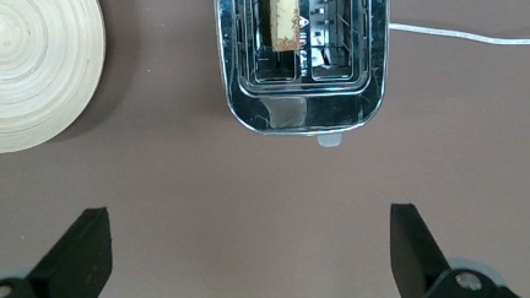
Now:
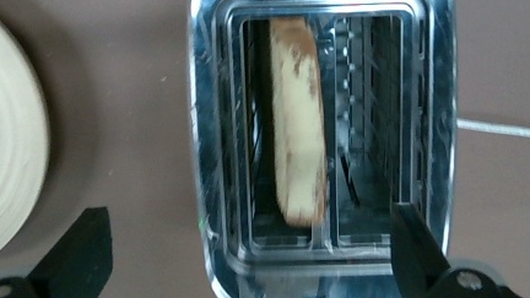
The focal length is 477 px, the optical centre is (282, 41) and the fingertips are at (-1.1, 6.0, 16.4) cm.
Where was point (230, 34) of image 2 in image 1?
out of view
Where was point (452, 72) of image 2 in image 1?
out of view
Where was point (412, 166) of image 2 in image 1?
[360, 23]
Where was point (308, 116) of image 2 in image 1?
out of view
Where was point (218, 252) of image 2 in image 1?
[234, 81]
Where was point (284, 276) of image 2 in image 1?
[278, 98]
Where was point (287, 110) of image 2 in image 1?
out of view
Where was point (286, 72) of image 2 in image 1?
out of view
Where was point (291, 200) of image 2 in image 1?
[280, 33]
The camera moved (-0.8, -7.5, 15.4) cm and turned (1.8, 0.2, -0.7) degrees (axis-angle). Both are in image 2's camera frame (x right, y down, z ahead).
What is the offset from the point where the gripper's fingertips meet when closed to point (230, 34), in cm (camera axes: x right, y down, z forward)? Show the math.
In image 1: out of view, so can't triangulate
Estimated depth ≈ 26.5 cm
Right of the camera = (x − centre x) × depth / focal length = (230 − 282) × 26.5 / 477 = -2.9 cm
Down from the camera = (y − centre y) × depth / focal length = (34 − 41) × 26.5 / 477 = -0.4 cm
Offset = (right, down, depth) − fingertips = (-2.9, -0.4, 26.5) − (-1.1, 6.0, 16.4) = (-1.8, -6.4, 10.1) cm
Between the fingers? no
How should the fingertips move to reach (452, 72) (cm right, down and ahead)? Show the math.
In image 1: out of view, so can't triangulate
Estimated depth ≈ 27.0 cm
Right of the camera = (x − centre x) × depth / focal length = (452 − 282) × 27.0 / 477 = 9.6 cm
Down from the camera = (y − centre y) × depth / focal length = (72 − 41) × 27.0 / 477 = 1.8 cm
Offset = (right, down, depth) − fingertips = (9.6, 1.8, 27.0) − (-1.1, 6.0, 16.4) = (10.7, -4.2, 10.6) cm
Between the fingers? no
